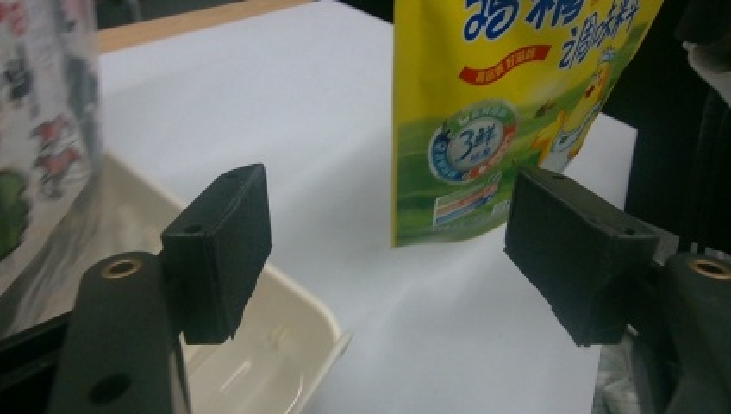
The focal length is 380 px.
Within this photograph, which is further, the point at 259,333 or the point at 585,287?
the point at 259,333

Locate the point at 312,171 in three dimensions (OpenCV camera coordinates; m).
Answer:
(-0.043, -0.030, 0.310)

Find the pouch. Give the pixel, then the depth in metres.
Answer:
(492,111), 0.175 metres

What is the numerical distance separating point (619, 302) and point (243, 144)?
0.975 ft

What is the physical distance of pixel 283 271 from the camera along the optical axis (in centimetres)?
23.7

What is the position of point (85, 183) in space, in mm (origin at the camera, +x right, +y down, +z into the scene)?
(-129, -11, 171)

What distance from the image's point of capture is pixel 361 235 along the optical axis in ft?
0.89

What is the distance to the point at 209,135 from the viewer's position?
31.9cm

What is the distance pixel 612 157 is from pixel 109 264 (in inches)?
19.22

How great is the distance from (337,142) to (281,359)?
0.675ft

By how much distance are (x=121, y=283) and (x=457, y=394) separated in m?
0.19

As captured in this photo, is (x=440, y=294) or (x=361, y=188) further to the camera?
(x=361, y=188)

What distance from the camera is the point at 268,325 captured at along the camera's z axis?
19.7cm

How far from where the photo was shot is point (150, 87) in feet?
1.16

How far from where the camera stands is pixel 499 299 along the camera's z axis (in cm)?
25.4

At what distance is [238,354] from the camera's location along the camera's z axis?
193 mm

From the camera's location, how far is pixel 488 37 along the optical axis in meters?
0.15

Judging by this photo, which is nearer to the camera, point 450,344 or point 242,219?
point 242,219
